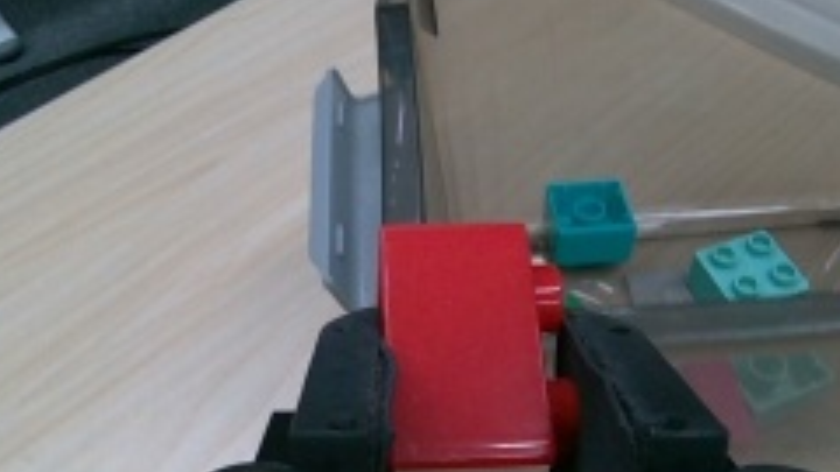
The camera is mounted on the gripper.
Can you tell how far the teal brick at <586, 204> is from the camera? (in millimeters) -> 319mm
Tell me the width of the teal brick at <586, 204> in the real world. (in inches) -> 1.4in
